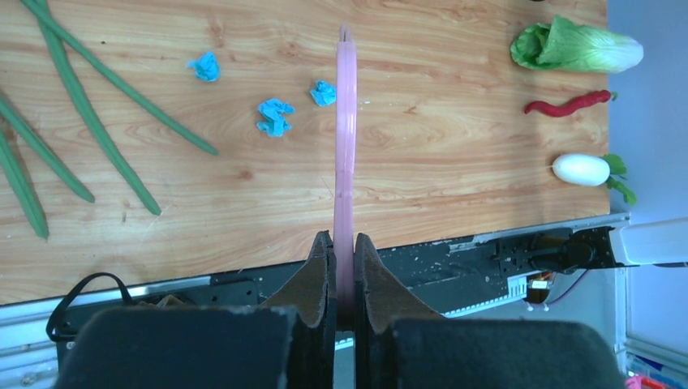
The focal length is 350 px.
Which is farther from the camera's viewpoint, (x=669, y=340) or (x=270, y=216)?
(x=669, y=340)

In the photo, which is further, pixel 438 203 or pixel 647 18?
pixel 647 18

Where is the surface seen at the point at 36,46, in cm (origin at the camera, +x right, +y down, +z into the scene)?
(-30.9, -14.9, 34.3)

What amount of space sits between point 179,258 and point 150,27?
0.260 metres

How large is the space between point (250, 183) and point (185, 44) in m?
0.174

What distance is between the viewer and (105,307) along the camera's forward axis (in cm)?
37.1

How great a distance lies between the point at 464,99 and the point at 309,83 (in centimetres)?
26.6

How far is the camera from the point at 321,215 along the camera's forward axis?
475 millimetres

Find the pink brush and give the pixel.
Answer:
[346, 146]

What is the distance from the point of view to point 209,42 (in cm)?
40.9

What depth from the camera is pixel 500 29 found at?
605 mm

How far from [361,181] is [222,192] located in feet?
0.613

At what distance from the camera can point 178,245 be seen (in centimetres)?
40.1

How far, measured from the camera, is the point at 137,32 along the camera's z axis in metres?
0.378

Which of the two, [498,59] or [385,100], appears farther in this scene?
[498,59]

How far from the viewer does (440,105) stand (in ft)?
1.819

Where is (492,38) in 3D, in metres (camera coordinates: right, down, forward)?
(0.245, -0.274, 0.597)

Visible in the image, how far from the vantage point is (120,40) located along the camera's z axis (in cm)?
37.2
